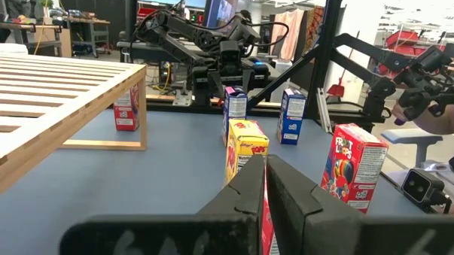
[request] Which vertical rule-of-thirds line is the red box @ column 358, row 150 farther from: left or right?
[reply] left
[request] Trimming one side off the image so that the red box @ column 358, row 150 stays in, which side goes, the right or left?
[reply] left
